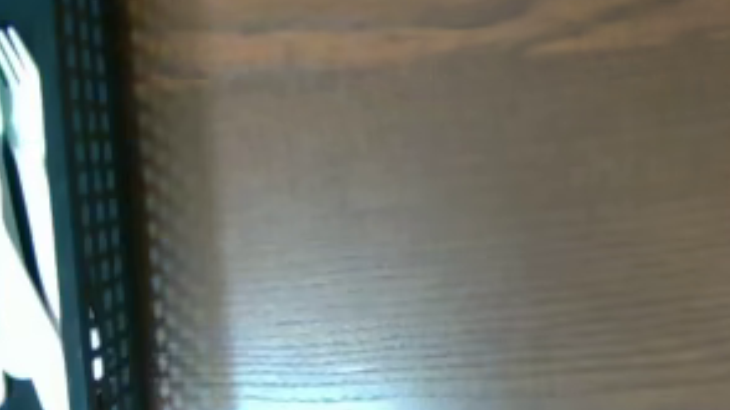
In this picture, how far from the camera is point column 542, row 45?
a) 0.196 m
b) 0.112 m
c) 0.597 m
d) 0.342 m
d
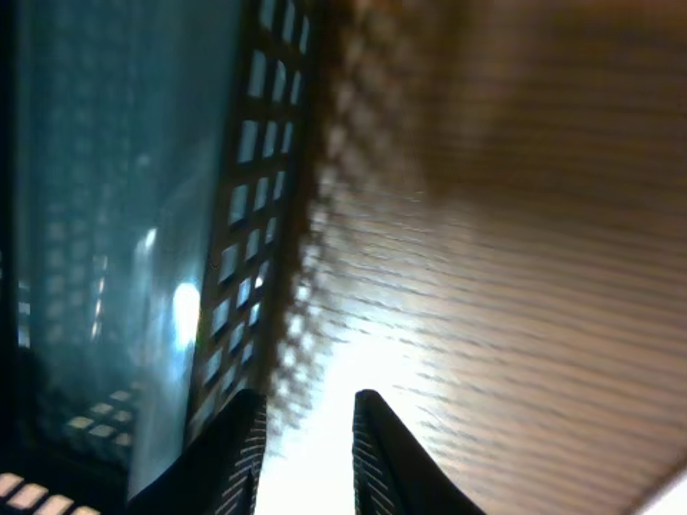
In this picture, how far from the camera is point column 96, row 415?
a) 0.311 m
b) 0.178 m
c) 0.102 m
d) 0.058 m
b
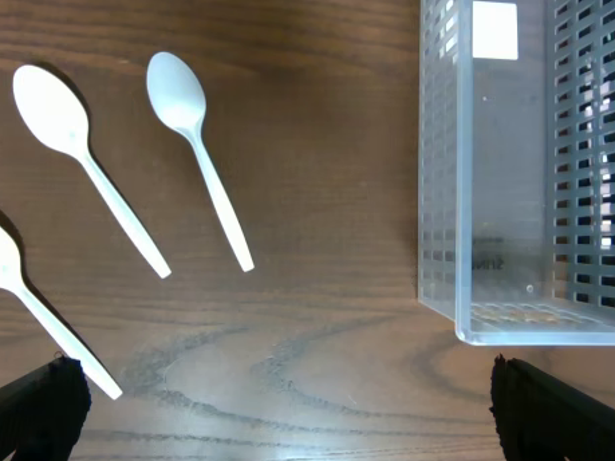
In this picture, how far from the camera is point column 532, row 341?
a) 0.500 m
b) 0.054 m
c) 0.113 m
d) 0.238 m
d
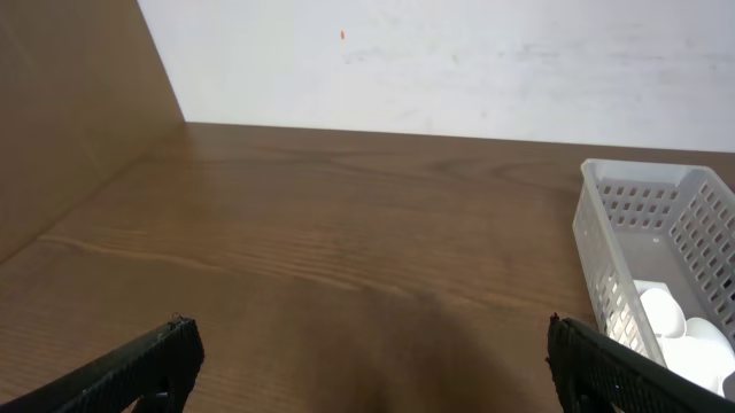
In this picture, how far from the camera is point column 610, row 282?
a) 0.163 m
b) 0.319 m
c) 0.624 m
b
